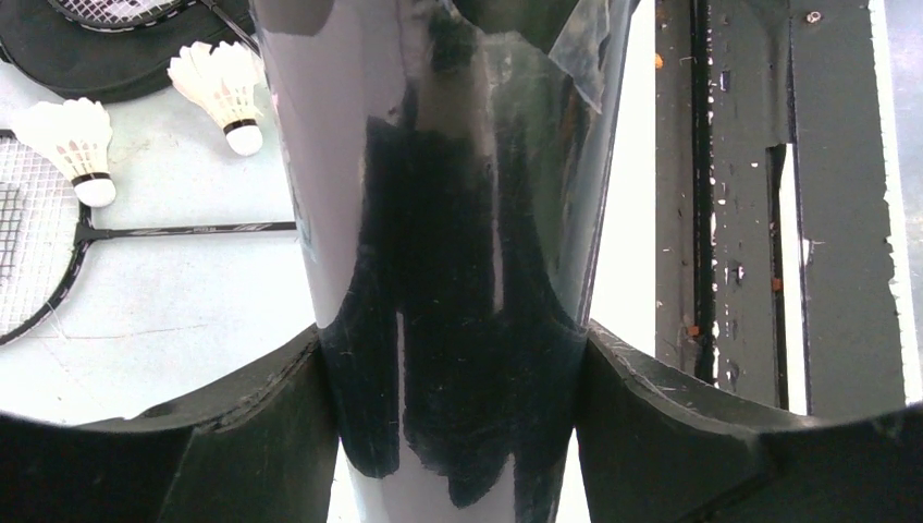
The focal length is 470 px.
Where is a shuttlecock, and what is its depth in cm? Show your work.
Pixel: (65, 130)
Opposite edges: (55, 167), (108, 115)
Span in the image = sqrt((108 - 55)^2 + (167 - 115)^2) = 74 px
Real span ≈ 5.9 cm
Distance = focal length * real span / span in the image = 470 * 5.9 / 74 = 37.5 cm
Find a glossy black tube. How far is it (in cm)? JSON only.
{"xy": [443, 98], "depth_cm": 6.6}
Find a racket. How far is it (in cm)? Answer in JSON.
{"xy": [49, 233], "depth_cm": 39.9}
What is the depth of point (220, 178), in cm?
39.6
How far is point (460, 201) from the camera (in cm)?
7.3
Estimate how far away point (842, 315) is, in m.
0.32
